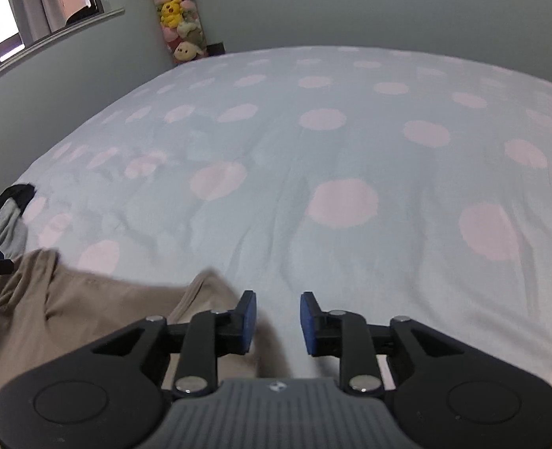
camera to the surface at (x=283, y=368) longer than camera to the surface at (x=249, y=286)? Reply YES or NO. NO
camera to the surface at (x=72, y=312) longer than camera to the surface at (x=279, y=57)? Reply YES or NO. NO
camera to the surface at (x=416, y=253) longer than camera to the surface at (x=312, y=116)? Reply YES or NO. NO
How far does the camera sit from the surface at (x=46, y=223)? In this image, the depth of the surface at (x=46, y=223) is roughly 0.354 meters.
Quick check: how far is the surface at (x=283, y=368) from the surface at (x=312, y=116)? A string stretched from the surface at (x=283, y=368) to the surface at (x=312, y=116) would measure 0.336 meters.
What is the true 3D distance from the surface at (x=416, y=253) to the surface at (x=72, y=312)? The distance of the surface at (x=416, y=253) from the surface at (x=72, y=312) is about 0.302 meters.
